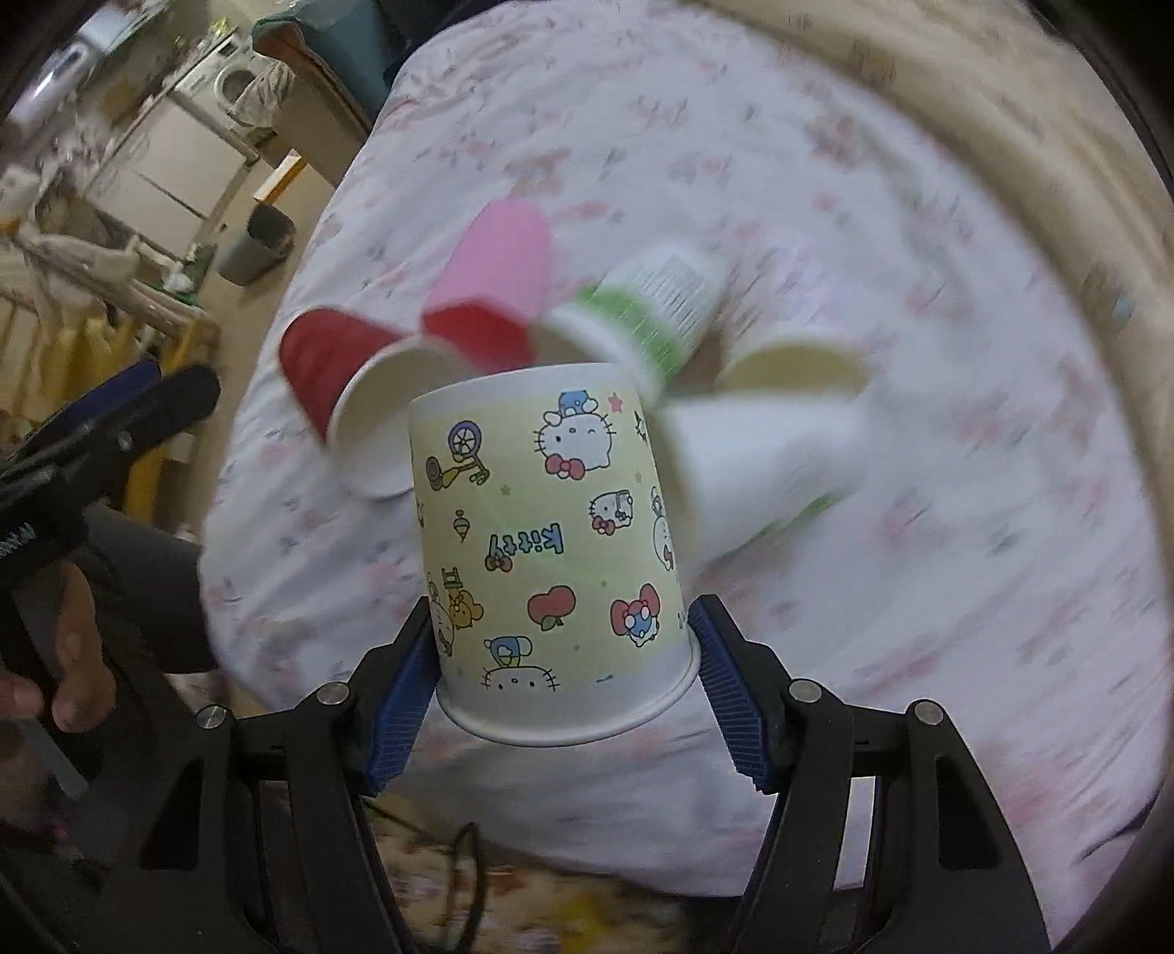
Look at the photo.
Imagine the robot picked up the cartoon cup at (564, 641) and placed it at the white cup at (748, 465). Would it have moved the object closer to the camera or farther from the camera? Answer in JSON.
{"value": "farther"}
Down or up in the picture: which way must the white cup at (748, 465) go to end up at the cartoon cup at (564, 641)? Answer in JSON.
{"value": "down"}
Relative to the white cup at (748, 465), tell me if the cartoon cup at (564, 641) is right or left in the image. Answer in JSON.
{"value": "left"}
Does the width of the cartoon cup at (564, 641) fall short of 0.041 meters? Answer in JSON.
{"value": false}
